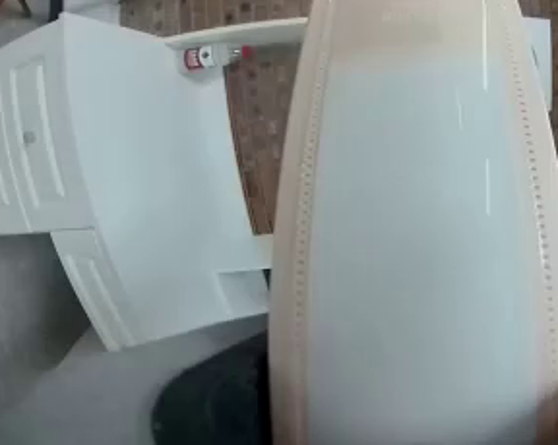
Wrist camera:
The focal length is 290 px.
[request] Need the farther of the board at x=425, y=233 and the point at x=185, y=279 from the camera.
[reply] The point at x=185, y=279 is farther.
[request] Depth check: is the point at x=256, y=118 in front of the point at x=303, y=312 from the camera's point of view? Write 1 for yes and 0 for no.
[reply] 0
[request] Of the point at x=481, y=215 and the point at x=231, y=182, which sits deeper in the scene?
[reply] The point at x=231, y=182 is further away.
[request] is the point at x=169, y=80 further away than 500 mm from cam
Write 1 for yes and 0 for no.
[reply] 1
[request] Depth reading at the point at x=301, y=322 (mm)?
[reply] Somewhere near 78 mm.
